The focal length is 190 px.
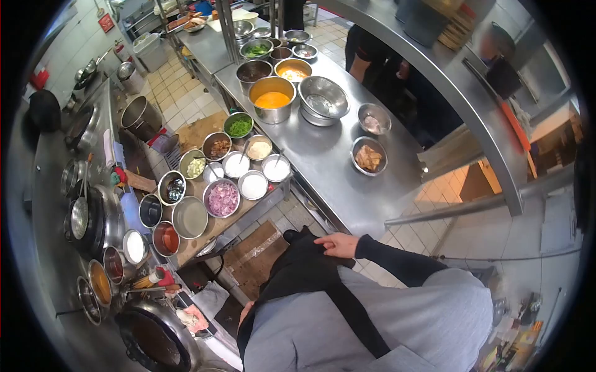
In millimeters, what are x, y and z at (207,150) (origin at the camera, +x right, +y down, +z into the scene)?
(-445, -176, 860)

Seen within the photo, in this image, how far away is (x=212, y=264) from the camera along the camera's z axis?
4.481 ft

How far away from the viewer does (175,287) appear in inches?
25.23

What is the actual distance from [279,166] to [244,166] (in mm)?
154

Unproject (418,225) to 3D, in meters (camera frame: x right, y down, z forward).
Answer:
(1.219, 0.399, 1.630)

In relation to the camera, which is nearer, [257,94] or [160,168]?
[257,94]

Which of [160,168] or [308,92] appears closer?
[308,92]

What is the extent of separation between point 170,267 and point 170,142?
1.20m

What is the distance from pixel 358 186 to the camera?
2.546ft

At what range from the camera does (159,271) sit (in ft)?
2.08

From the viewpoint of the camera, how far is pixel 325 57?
115.4 centimetres

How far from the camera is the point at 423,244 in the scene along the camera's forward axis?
5.053 feet

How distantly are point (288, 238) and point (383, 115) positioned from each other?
3.547ft

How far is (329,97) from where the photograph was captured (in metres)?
0.80

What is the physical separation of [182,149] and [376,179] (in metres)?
1.75

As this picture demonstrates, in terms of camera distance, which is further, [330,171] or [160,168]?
[160,168]

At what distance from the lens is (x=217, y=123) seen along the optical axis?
5.516 feet

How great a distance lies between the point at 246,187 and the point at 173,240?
48.6cm

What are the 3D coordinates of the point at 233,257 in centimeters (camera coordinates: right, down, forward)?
(-51.6, 57.6, 139.8)

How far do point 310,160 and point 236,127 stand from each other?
0.40 m

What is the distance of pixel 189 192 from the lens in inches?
32.58
